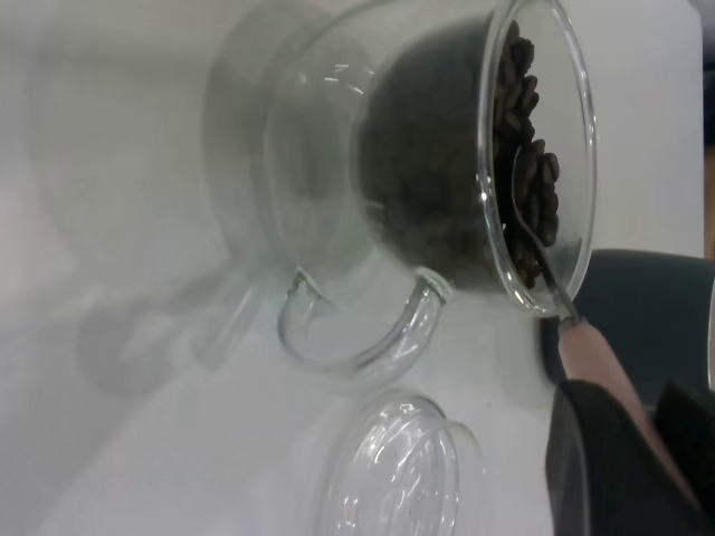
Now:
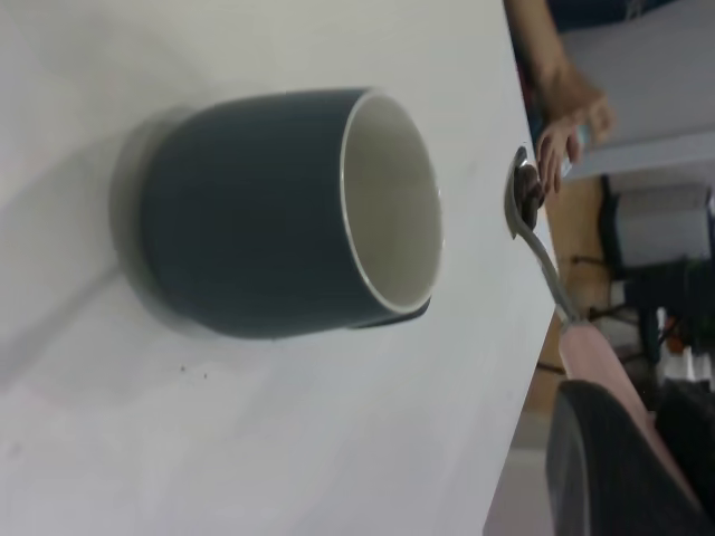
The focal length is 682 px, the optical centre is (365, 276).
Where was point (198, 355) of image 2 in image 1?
[543, 409]
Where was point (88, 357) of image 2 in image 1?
[513, 380]
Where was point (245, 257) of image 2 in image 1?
[629, 346]
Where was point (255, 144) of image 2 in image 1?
[649, 284]
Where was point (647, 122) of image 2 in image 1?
out of view
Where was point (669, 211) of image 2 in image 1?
out of view
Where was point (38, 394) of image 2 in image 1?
[496, 389]
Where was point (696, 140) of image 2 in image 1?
out of view
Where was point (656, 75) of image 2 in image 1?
out of view
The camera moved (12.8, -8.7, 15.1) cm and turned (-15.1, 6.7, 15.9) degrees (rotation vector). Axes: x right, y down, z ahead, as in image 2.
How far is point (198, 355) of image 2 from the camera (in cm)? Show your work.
Match in image 1: (543, 409)
Lens distortion: small
Corrected for the turn = (543, 409) rotated by (15.1, -6.7, -15.9) degrees = (464, 187)
Shift in x = 464 - 198 = 266 px
Pixels from centre = 464 - 365 = 99 px
Depth = (focal length * move right - pixels from centre * move ahead) / shift = (682 * 12.8 - 99 * 15.1) / 266 = (8729.6 - 1494.9) / 266 = 7234.7 / 266 = 27.2 cm
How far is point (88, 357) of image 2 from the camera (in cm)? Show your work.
Match in image 1: (513, 380)
Lens distortion: small
Corrected for the turn = (513, 380) rotated by (15.1, -6.7, -15.9) degrees = (430, 168)
Shift in x = 430 - 88 = 342 px
Pixels from centre = 430 - 365 = 65 px
Depth = (focal length * move right - pixels from centre * move ahead) / shift = (682 * 12.8 - 65 * 15.1) / 342 = (8729.6 - 981.5) / 342 = 7748.1 / 342 = 22.7 cm
